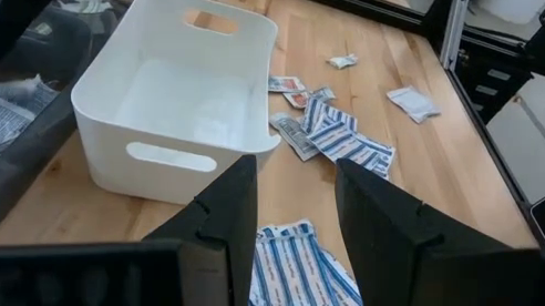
Right or left: which way to slide the gripper toward the small white packet located at (339, 61)?
Right.
How far away does the small white packet located at (339, 61) sit from the point where this was shot in inches? Round it.
20 inches.
